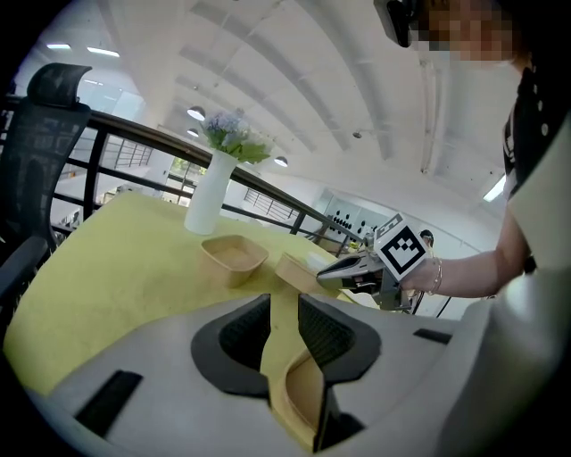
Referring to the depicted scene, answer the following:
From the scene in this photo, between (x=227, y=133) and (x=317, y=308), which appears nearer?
(x=317, y=308)

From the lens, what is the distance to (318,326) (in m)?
0.07

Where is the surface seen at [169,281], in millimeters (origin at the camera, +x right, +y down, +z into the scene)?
(-183, 85, 164)

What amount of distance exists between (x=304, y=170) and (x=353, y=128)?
2587 mm

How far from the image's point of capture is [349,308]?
0.07 m

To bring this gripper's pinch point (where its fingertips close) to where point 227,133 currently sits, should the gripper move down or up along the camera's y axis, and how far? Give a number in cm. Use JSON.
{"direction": "up", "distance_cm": 28.0}

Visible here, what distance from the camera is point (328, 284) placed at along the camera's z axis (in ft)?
0.78

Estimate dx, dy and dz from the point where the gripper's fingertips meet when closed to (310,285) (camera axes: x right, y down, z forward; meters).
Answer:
(0.042, 0.064, 0.151)

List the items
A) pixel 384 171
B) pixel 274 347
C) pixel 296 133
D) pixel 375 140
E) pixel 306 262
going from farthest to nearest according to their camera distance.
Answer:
pixel 296 133 → pixel 384 171 → pixel 375 140 → pixel 306 262 → pixel 274 347

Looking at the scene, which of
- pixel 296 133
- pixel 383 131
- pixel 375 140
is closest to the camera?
pixel 383 131

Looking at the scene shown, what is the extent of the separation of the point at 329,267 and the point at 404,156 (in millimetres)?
4570

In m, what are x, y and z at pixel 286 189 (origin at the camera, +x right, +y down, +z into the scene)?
(0.010, -1.746, 6.009)

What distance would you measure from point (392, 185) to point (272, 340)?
4711 millimetres

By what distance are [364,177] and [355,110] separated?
2.11 m

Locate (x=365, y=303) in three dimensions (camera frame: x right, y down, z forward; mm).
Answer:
(269, 261, 386)

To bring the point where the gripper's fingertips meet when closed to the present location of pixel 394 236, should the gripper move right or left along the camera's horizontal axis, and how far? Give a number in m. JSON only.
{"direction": "right", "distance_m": 0.143}

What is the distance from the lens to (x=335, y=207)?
239.34 inches

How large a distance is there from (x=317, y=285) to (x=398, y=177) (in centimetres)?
472.2

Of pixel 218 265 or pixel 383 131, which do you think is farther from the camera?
pixel 383 131

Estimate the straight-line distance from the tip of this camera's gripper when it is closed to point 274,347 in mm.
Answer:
123

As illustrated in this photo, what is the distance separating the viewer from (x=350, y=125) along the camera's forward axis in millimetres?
2986

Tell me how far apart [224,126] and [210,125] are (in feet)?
0.12

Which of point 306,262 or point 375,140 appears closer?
point 306,262

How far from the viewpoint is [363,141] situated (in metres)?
3.27

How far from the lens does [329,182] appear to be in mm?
4676

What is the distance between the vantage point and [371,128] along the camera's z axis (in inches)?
104.37

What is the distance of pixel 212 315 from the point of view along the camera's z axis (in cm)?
6.6
